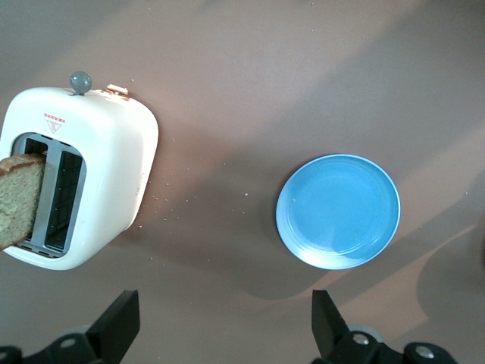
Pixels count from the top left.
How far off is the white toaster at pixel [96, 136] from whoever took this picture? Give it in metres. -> 0.323 m
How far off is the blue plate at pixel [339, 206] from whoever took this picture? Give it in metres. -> 0.495 m
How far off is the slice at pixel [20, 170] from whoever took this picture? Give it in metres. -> 0.315 m
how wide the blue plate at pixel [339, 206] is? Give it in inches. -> 7.9 in
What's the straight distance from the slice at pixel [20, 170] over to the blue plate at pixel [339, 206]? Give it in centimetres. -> 44.3 cm
